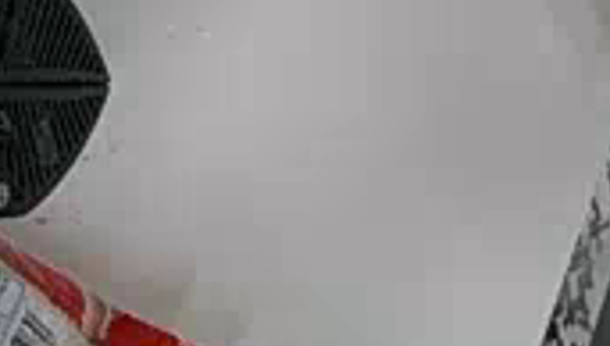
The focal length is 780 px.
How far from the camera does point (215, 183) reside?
30.5 centimetres

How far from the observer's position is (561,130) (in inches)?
21.11

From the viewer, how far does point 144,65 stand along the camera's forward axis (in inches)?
10.67

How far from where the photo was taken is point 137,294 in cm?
28.5

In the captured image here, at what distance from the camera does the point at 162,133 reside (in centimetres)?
28.1

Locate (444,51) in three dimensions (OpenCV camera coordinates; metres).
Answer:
(0.075, -0.066, 0.412)

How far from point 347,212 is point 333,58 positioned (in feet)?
0.241

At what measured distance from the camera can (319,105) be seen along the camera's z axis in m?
0.343

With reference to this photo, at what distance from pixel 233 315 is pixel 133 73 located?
0.364ft

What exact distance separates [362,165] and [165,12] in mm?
136

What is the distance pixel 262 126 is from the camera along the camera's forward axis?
318mm

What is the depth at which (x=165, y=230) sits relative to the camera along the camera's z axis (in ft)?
0.952

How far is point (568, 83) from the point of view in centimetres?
53.7

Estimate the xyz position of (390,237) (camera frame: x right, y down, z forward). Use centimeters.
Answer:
(4.4, 3.2, 39.9)

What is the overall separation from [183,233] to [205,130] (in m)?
0.039

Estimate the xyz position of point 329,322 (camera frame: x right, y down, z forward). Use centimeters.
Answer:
(1.2, 6.8, 37.1)

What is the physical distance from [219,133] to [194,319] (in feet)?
0.235
